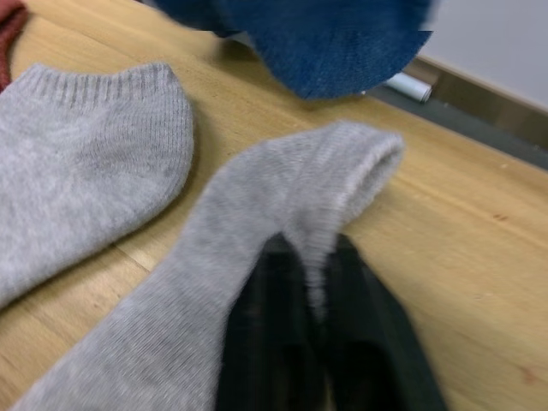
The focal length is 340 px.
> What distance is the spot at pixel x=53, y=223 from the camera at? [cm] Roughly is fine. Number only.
11
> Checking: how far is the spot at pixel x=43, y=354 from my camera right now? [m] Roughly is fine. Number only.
0.10
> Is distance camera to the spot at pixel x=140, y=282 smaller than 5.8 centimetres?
No.
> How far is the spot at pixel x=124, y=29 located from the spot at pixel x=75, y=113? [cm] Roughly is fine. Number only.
8
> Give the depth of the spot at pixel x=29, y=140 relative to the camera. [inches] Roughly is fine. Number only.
5
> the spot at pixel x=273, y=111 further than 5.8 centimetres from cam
Yes.
